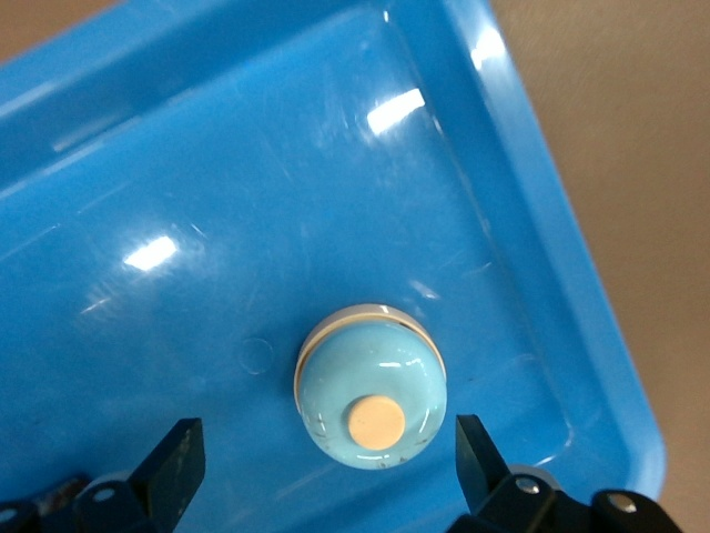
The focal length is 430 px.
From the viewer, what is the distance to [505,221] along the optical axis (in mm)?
171

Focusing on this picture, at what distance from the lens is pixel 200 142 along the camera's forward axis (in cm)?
17.3

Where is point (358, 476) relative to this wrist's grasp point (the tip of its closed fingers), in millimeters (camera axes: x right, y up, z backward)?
(11, -39, -38)

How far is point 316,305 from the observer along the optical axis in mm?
186

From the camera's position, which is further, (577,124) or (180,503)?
(577,124)

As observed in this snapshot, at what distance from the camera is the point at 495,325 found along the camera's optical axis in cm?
19.1

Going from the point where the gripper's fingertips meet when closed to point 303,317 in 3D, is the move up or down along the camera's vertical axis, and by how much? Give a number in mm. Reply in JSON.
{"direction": "up", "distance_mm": 39}

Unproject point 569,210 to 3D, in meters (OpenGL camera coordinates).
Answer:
(0.077, 0.021, -0.154)

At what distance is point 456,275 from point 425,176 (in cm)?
4.5

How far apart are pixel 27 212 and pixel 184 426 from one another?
114 mm

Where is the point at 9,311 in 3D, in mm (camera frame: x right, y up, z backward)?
(-148, -18, -181)

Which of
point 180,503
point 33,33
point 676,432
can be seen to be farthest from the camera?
point 676,432

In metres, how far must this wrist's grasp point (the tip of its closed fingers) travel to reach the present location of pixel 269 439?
0.05

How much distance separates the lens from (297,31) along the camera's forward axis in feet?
0.54

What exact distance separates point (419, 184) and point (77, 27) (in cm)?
13.1

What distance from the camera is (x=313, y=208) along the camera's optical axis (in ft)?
0.59

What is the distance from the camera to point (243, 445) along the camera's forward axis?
196mm

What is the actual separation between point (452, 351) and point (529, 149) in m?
0.09

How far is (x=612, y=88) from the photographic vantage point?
17.9cm

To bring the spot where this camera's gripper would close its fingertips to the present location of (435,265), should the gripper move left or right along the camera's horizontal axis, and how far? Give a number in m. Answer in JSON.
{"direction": "right", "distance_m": 0.044}

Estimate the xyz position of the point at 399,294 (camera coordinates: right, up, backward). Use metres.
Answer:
(0.018, -0.011, -0.187)

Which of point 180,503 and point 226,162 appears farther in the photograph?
point 226,162

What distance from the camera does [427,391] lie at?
0.518 feet

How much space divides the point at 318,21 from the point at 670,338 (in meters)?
0.21

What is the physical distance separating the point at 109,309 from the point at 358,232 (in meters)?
0.11

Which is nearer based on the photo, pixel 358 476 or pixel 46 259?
pixel 46 259

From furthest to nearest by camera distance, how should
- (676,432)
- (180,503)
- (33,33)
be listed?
(676,432)
(33,33)
(180,503)
